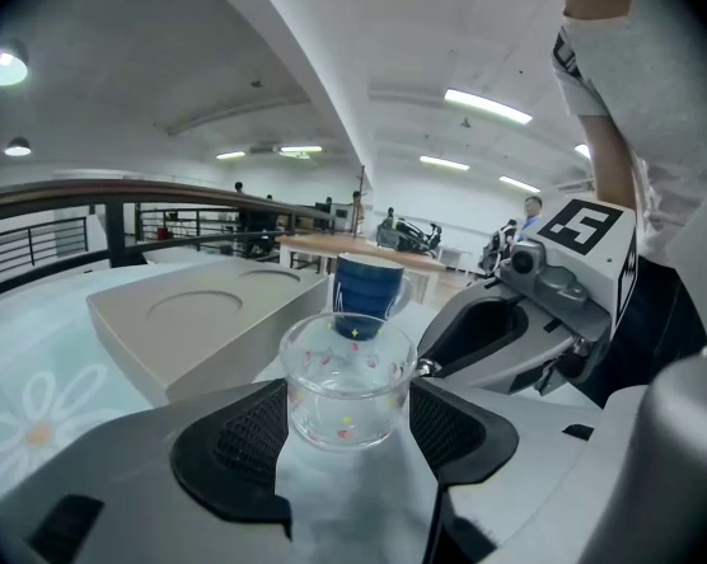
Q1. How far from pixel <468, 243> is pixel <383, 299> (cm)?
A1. About 625 centimetres.

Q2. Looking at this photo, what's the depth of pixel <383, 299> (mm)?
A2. About 191 millimetres.

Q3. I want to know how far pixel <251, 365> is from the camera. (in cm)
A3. About 13 centimetres.

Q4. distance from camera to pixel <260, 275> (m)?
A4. About 0.24 metres.

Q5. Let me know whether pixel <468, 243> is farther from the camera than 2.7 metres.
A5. Yes.

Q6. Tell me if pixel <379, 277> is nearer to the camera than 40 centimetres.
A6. Yes.

